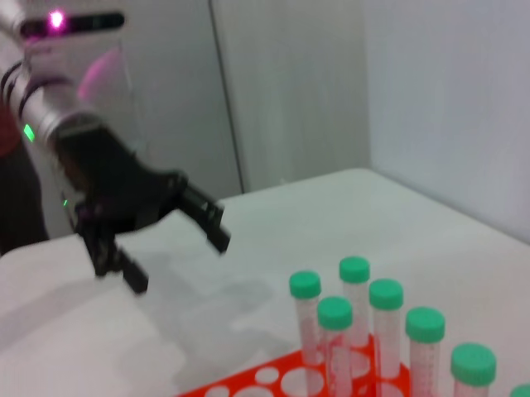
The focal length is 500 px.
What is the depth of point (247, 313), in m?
0.523
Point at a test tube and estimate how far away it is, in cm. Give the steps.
Location: (385, 289)
Edge pixels: (373, 329), (400, 329)
Apparent size = 400 − 373 = 27 px
Real size ≈ 1.6 cm
Depth = focal length × real size / apparent size = 500 × 1.6 / 27 = 29.6 cm
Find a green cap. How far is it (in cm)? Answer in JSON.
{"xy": [474, 363], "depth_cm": 24.6}
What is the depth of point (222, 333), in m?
0.495
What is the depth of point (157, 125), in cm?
227.0
